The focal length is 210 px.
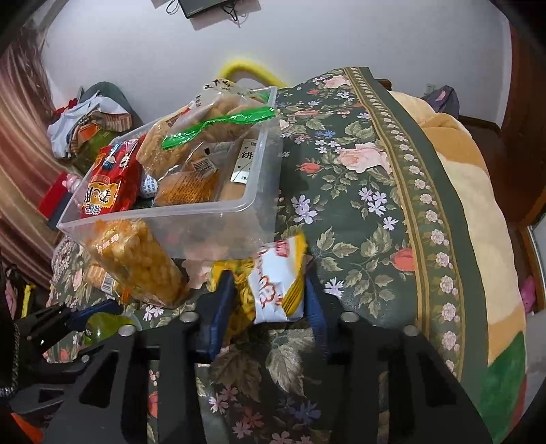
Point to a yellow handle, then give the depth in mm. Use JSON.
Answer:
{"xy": [245, 68], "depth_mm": 1023}

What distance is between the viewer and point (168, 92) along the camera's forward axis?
1150 millimetres

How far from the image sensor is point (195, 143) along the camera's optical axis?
6.13 inches

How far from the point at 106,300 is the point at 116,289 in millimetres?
17

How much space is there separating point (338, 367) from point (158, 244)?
137mm

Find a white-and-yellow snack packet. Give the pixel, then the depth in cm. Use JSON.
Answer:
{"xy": [277, 290], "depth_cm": 10.6}

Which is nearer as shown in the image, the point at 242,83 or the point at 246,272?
the point at 246,272

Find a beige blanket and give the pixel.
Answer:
(471, 191)

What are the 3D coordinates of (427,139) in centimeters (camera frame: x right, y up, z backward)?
(18.2, 9.9, -17.2)

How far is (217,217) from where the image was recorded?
0.104 meters

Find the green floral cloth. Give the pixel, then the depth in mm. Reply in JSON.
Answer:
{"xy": [359, 211], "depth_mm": 154}

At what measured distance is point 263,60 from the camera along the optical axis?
97.6cm

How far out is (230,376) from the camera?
10.5 cm

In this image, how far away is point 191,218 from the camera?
0.107 metres

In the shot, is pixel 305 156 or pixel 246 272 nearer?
pixel 246 272

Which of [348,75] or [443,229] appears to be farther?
[348,75]

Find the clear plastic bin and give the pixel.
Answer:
(170, 213)

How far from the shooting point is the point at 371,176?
17.0 cm

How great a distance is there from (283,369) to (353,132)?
0.251 m

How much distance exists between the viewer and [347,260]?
0.134 metres

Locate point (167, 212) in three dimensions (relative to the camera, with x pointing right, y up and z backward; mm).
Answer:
(-54, 7, -106)

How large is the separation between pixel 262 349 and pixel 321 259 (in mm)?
72
